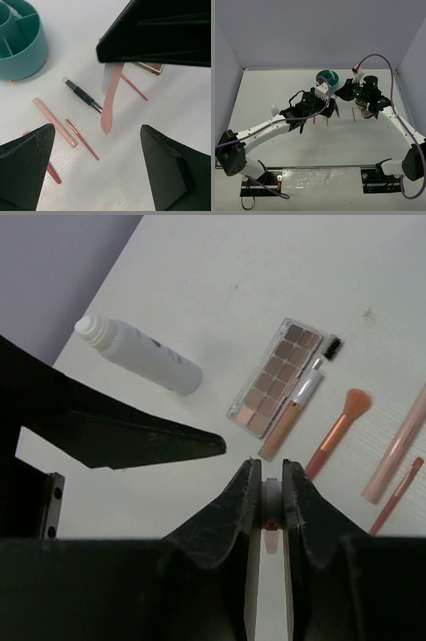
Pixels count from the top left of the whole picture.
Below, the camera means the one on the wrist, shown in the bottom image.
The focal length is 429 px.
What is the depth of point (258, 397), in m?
0.470
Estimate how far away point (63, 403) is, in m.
0.176
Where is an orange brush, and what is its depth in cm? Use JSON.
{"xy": [338, 434], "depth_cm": 40.7}
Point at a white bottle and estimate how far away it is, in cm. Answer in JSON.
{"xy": [139, 355], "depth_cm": 45.2}
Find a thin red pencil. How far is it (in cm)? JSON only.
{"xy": [393, 497], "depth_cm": 36.5}
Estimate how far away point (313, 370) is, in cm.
43.8
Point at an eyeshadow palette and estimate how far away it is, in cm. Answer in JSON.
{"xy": [275, 371], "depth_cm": 46.8}
